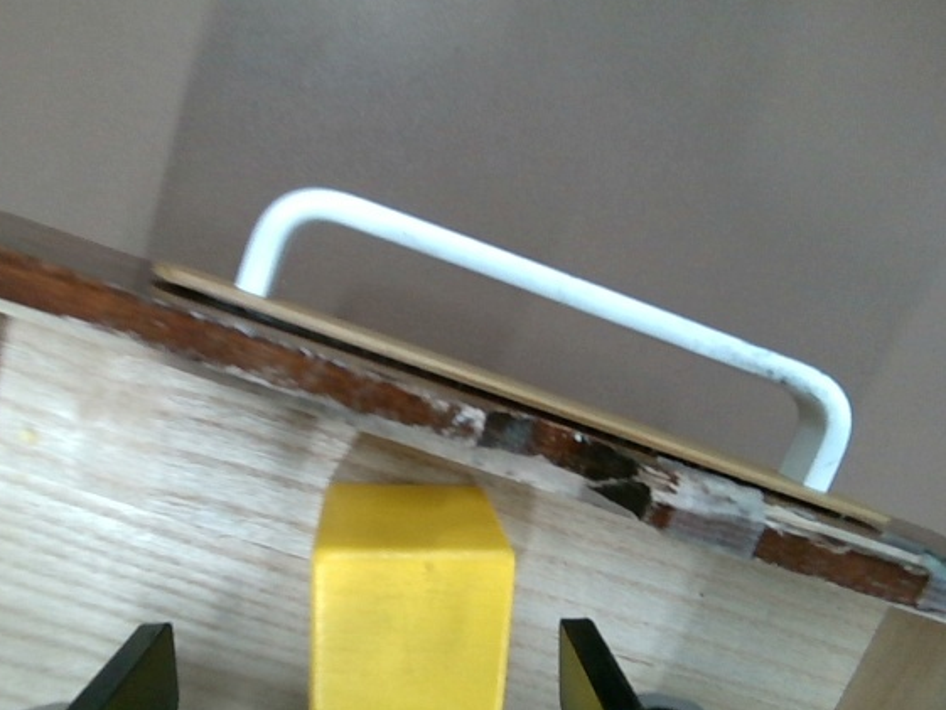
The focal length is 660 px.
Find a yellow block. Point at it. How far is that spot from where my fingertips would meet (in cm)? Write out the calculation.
Where the fingertips would meet: at (367, 633), depth ~ 16.4 cm
Yellow block: at (412, 560), depth ~ 15.3 cm
Ahead = object depth - fingertip depth = 15.3 - 16.4 = -1.1 cm
Right of the fingertips ~ 1.1 cm
Down from the fingertips ~ -2.1 cm
Distance = sqrt(ahead**2 + right**2 + down**2) = sqrt((-1.1)**2 + 1.1**2 + (-2.1)**2) = 2.6 cm
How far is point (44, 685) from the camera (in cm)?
21.3
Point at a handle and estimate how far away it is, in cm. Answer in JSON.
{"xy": [817, 451], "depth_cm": 17.5}
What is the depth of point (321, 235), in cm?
29.2
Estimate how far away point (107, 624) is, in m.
0.210
